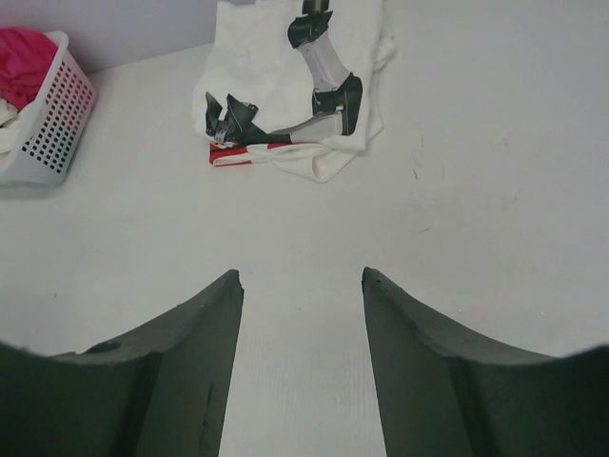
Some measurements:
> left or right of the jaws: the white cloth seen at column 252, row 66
left
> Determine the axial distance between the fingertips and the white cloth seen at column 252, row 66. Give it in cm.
41.0
